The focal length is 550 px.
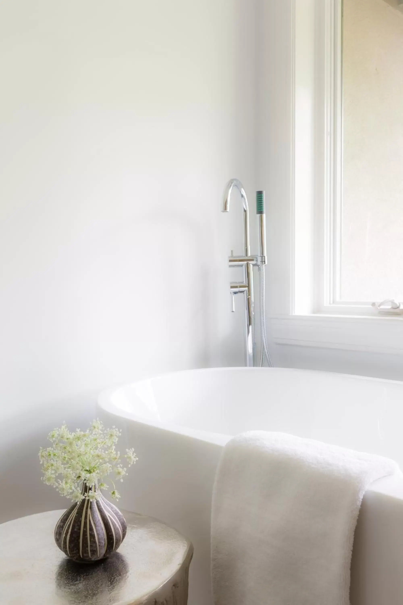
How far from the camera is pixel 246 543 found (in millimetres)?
966

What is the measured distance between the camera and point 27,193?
1590mm

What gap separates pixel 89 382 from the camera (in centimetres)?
178

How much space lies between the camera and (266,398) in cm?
195

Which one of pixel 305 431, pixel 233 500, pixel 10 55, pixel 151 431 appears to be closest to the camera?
pixel 233 500

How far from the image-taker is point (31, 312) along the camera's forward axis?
5.28ft

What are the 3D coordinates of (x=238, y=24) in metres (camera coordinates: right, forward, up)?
(0.16, 2.28, 1.16)

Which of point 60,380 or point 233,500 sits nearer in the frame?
point 233,500

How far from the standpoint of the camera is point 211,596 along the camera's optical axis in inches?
44.4

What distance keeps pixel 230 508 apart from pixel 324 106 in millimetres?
1813

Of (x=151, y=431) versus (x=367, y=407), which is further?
(x=367, y=407)

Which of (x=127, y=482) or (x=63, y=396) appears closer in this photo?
(x=127, y=482)

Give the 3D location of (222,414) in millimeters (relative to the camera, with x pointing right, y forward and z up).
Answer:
(75, 1970, -405)

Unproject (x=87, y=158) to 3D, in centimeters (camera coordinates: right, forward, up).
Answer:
(-37, 175, 46)

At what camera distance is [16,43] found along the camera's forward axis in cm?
155

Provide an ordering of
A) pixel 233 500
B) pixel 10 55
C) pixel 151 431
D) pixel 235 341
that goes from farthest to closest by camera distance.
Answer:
pixel 235 341, pixel 10 55, pixel 151 431, pixel 233 500

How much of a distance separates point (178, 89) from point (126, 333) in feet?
3.07

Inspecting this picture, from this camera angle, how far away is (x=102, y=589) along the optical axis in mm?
868

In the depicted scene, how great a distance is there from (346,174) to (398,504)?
5.69ft

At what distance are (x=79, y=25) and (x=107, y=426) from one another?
4.08 ft

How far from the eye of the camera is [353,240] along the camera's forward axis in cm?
226

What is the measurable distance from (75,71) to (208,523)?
1.38 metres

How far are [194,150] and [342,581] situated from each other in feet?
5.42
